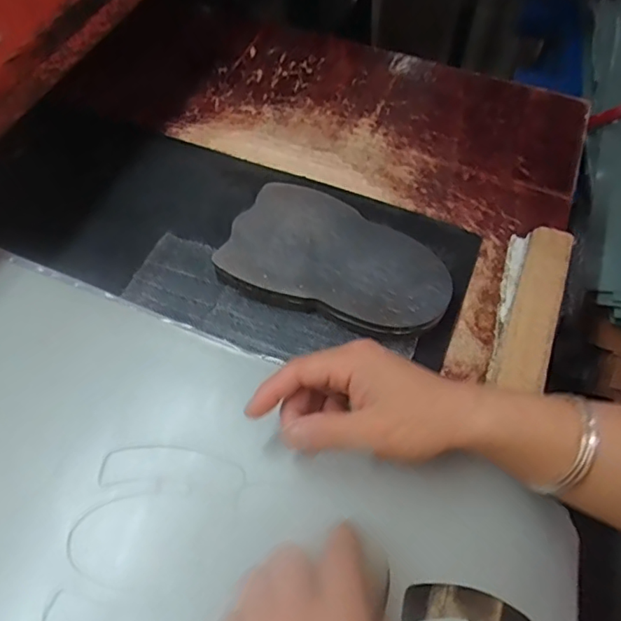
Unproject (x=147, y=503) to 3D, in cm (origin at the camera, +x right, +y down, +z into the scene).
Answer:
(-9.8, 11.6, 32.4)

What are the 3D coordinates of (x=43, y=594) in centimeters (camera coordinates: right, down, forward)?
(-14.6, 15.5, 29.7)

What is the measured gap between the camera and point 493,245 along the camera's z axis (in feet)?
1.612

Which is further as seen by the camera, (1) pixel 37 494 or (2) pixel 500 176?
(2) pixel 500 176

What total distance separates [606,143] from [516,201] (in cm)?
62.8

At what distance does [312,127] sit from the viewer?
0.569m

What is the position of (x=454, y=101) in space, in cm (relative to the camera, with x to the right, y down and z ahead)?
(16.2, -23.5, 59.8)

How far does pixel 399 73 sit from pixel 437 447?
0.476 metres

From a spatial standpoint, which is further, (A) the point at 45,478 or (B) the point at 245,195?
(B) the point at 245,195

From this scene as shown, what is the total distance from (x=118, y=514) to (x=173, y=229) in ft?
0.826

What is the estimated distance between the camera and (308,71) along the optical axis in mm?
625

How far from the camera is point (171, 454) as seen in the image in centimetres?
33.8

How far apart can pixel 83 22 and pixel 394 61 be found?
13.79 inches

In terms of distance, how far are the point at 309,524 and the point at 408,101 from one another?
18.57 inches

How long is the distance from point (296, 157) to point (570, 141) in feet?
0.965

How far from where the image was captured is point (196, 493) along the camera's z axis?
1.074ft

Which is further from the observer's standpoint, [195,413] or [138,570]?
[195,413]

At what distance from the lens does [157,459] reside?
33.7cm

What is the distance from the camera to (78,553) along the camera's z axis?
308 millimetres

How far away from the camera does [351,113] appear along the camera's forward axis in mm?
586

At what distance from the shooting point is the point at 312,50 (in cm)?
64.7

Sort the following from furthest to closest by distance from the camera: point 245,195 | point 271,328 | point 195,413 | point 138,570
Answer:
point 245,195, point 271,328, point 195,413, point 138,570

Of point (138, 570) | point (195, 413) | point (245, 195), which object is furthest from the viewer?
point (245, 195)
